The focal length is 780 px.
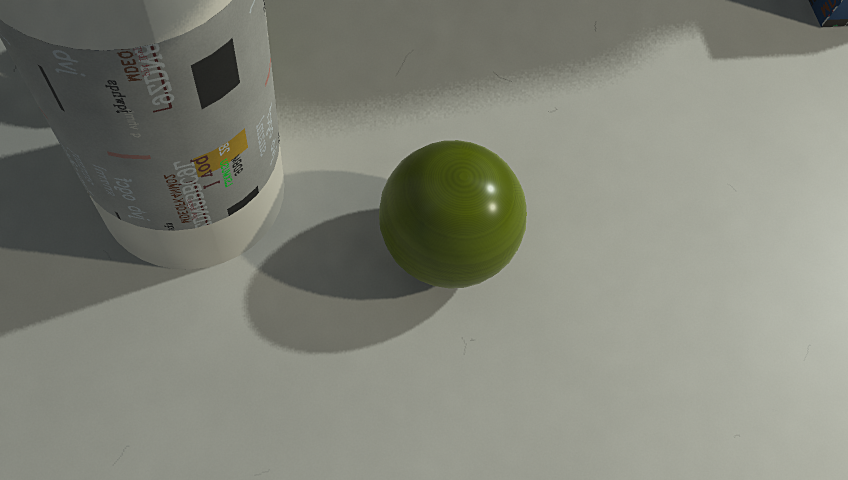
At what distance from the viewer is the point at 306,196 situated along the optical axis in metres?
0.388

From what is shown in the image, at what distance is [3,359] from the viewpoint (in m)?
0.337

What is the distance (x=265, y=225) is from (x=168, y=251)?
46 mm

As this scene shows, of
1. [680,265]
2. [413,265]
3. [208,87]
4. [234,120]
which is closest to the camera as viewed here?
[208,87]

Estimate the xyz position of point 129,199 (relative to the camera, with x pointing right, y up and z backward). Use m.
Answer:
(-0.116, 0.016, -0.307)

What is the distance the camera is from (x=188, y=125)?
0.269m

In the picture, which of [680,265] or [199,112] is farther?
[680,265]

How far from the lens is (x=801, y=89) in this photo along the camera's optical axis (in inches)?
17.83

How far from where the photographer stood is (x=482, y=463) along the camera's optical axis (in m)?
0.339

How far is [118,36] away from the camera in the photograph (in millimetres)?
223

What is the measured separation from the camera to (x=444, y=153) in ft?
1.091

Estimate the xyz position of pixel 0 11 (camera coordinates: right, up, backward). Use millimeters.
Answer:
(-120, 65, -222)

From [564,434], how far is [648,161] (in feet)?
0.518

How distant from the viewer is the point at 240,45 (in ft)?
0.850

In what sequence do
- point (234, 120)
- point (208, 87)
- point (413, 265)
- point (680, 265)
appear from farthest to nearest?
1. point (680, 265)
2. point (413, 265)
3. point (234, 120)
4. point (208, 87)

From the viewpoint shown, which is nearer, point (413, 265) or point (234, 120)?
point (234, 120)

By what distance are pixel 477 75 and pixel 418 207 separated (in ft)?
0.451

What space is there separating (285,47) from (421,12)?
81 millimetres

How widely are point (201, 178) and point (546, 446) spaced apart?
186 mm

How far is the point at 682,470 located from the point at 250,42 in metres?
0.256

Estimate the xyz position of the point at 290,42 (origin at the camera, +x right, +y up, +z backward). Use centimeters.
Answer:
(-7.3, 10.9, -43.0)

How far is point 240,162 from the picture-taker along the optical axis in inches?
12.17

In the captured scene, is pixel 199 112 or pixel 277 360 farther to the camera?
pixel 277 360
